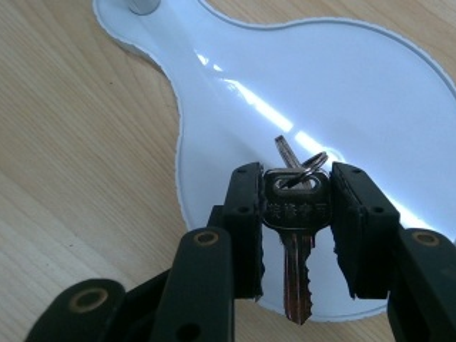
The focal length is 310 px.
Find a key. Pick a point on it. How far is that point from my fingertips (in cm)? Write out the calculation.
Where the fingertips would meet: at (294, 194), depth ≈ 11.2 cm
Key: at (297, 214), depth ≈ 9.0 cm
Ahead = object depth - fingertip depth = 9.0 - 11.2 = -2.2 cm
Right of the fingertips ≈ -0.1 cm
Down from the fingertips ≈ 0.4 cm
Distance = √(ahead² + right² + down²) = √((-2.2)² + (-0.1)² + 0.4²) = 2.2 cm
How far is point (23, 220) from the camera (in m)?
0.19
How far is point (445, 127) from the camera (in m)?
0.17
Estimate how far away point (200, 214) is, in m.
0.17
